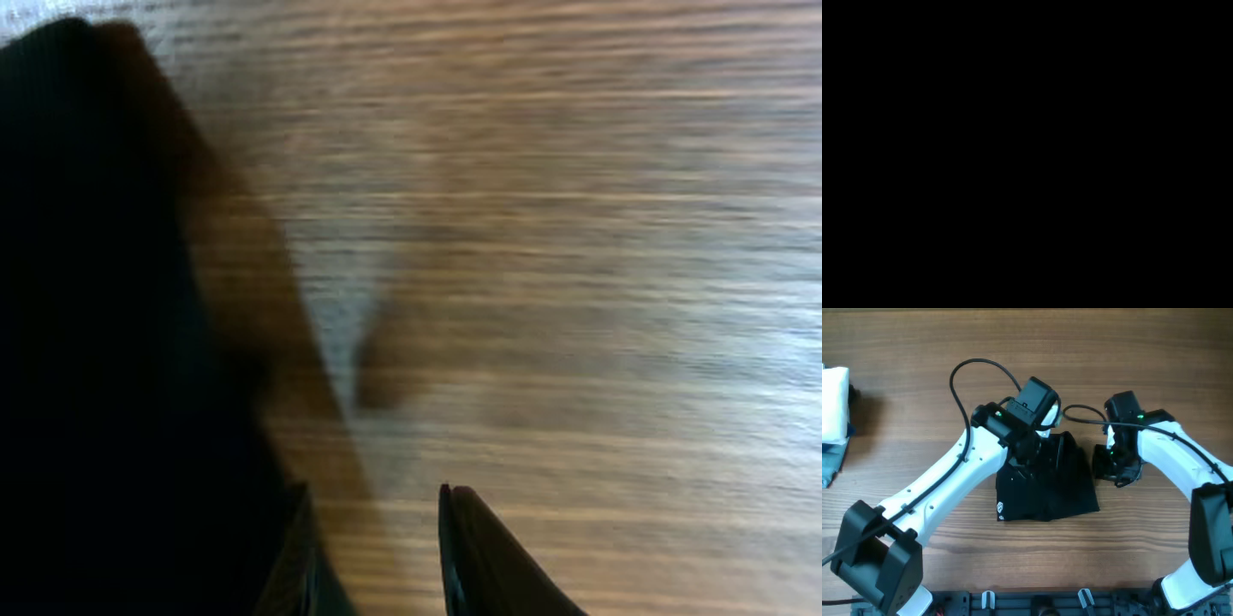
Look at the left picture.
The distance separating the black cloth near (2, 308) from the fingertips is 3 inches.
